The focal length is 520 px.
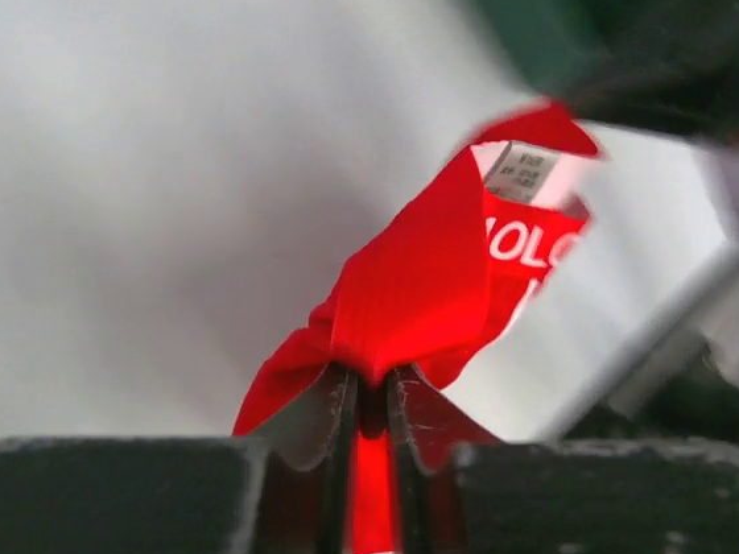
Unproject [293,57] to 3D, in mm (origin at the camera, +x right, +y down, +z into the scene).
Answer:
(-56, -162, 384)

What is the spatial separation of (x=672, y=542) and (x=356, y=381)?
0.303 feet

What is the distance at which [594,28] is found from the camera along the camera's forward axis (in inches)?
18.84

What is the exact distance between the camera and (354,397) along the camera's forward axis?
0.11 metres

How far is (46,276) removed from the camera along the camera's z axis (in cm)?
29.7

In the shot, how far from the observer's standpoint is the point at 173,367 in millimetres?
322

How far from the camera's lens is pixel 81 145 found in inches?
12.34

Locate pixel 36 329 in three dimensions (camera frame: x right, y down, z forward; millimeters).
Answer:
(-188, 29, 291)

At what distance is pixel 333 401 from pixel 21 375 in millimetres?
266

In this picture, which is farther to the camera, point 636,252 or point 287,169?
point 636,252

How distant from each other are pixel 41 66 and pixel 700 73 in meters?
0.35

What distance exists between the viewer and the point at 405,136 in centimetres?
42.1

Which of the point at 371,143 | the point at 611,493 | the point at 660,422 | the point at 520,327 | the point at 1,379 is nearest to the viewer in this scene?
the point at 611,493

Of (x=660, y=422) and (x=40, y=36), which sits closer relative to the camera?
(x=40, y=36)

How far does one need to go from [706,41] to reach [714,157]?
1.877 ft

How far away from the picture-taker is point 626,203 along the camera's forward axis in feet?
1.77

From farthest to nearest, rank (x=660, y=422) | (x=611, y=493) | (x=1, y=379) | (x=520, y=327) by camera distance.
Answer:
(x=660, y=422), (x=520, y=327), (x=1, y=379), (x=611, y=493)

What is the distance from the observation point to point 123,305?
0.31m

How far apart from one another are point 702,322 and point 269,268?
50.2 centimetres

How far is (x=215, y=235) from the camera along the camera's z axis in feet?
1.13

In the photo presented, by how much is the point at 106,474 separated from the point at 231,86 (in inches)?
14.39

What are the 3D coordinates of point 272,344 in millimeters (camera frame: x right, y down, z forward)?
(-66, 46, 352)

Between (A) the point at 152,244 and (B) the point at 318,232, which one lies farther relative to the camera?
(B) the point at 318,232
